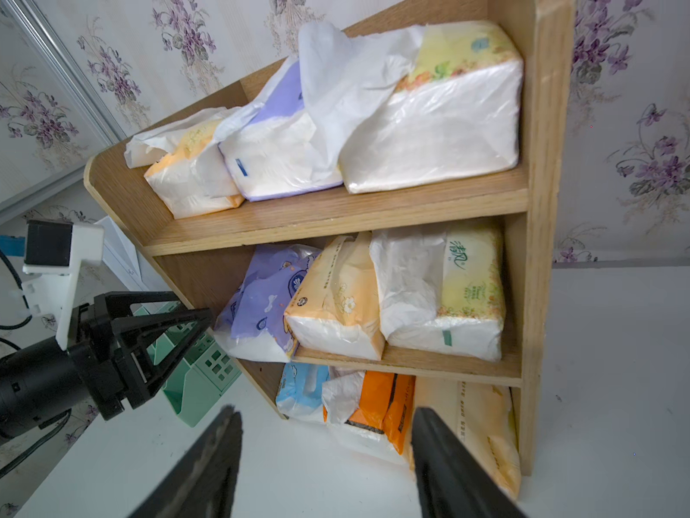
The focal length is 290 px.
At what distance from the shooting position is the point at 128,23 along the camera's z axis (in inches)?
19.58

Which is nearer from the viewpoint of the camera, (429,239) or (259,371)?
(429,239)

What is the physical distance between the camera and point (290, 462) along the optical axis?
39.8 centimetres

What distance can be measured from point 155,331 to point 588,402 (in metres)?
0.466

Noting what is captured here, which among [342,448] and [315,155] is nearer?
[315,155]

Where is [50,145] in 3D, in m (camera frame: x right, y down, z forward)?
(-0.624, -0.224, 0.558)

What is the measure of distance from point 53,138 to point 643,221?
1078 mm

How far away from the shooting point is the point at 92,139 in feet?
2.043

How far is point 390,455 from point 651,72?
1.712 ft

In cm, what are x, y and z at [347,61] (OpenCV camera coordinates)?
(0.1, -10.8, 17.1)

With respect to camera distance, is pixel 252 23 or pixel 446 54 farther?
pixel 252 23

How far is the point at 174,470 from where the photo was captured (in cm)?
6.7

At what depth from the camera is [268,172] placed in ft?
0.720

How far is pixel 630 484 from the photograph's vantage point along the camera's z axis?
30.0 centimetres

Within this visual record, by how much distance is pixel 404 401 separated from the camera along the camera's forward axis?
314 mm

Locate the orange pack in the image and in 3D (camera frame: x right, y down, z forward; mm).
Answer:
(384, 399), at (39, 134, 303)

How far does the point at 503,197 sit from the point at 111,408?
1.007 feet

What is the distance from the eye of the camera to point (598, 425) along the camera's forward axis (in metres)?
0.340
